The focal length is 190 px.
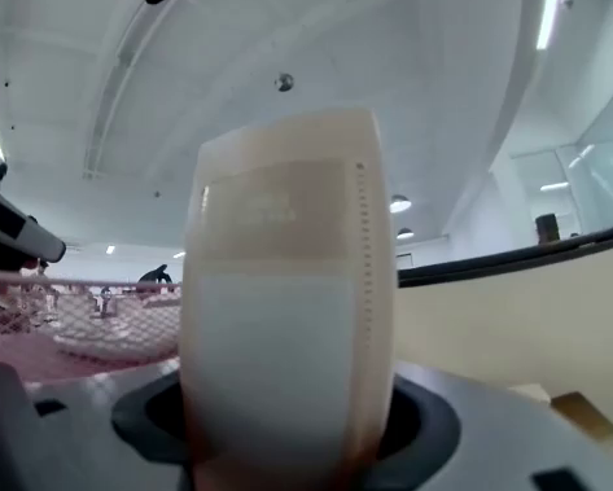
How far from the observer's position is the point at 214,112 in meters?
2.41

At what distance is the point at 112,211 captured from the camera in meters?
2.91

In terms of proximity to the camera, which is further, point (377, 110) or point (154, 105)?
point (377, 110)

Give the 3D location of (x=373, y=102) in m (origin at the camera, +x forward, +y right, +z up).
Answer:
(2.664, 1.093, 2.215)

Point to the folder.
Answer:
[288,310]

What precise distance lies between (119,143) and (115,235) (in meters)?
1.98

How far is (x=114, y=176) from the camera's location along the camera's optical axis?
9.353 feet

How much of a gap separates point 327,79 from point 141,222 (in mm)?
4413

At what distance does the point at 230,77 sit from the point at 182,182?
268.4 cm

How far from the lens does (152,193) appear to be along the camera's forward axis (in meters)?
3.49

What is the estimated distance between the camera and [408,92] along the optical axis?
244.4 centimetres

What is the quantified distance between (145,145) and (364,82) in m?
3.63

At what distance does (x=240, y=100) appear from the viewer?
2.34 metres

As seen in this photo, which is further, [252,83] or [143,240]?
[143,240]

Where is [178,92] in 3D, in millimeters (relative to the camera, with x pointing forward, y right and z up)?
(1922, -1647, 2100)

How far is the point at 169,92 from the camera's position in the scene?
186.3 cm

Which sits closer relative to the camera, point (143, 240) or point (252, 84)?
point (252, 84)

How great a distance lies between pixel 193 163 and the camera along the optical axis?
3374 mm
